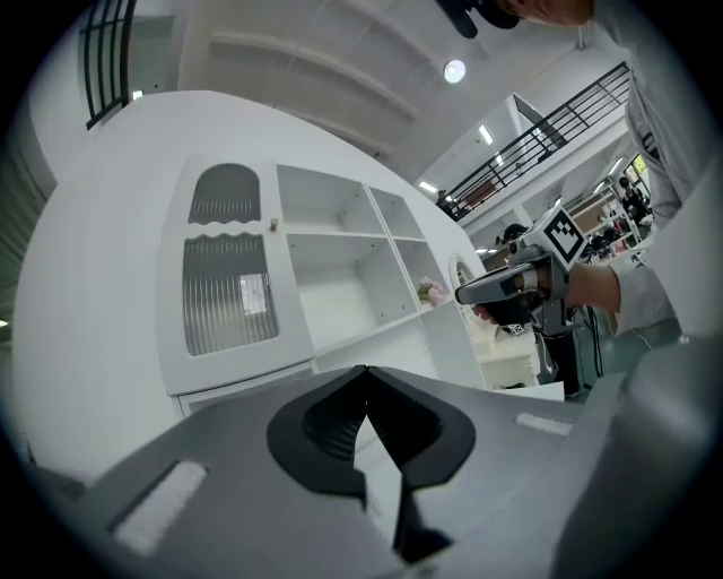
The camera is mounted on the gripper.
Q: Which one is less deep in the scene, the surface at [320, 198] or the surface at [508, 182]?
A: surface at [320, 198]
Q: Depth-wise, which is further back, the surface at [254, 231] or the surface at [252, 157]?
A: surface at [252, 157]
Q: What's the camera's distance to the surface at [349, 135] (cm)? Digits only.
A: 358.6
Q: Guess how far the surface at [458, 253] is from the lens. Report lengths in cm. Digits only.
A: 148.7
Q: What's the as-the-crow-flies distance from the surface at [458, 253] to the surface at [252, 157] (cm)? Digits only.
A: 165.7
